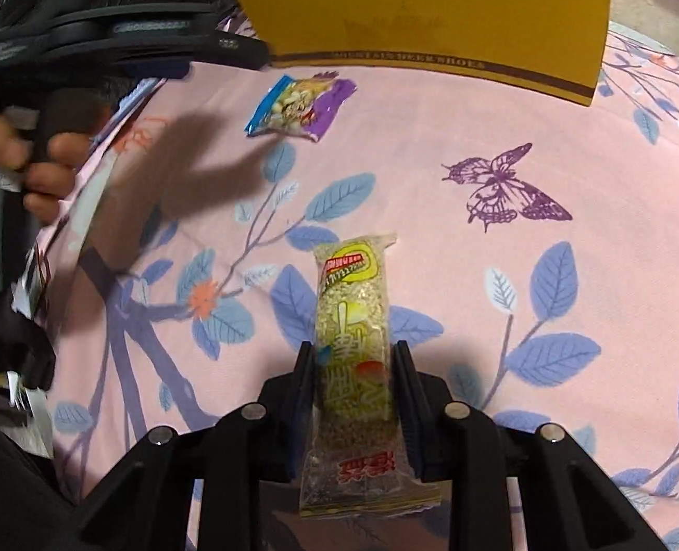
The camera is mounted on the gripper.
is the camera less than 0.4 meters away from point 262,239
Return JSON.

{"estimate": true}

Taking 0.24 meters as the threshold, is point 562,210 beyond it from the camera? Return JSON.

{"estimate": false}

Say the depth of point 510,41. Answer in m. Return JSON.

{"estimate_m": 0.160}

How much farther from the camera is point 104,298 than point 449,178? Answer in m. Return JSON.

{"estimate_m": 0.051}

